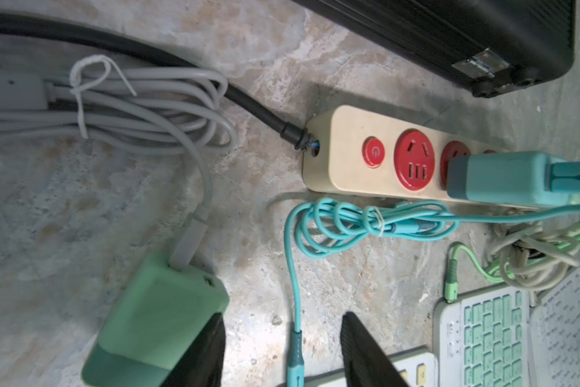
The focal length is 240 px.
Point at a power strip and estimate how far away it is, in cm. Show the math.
Position in the image: (377, 155)
Endpoints: (399, 197), (407, 122)
Size in pixels = √((407 − 399)² + (197 − 122)²) = 75 px
Real size ≈ 4.5 cm
Distance = focal length × real size / size in pixels = 240 × 4.5 / 75 = 14.4 cm
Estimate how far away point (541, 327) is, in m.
0.275
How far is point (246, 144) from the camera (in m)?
0.140
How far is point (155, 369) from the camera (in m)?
0.096
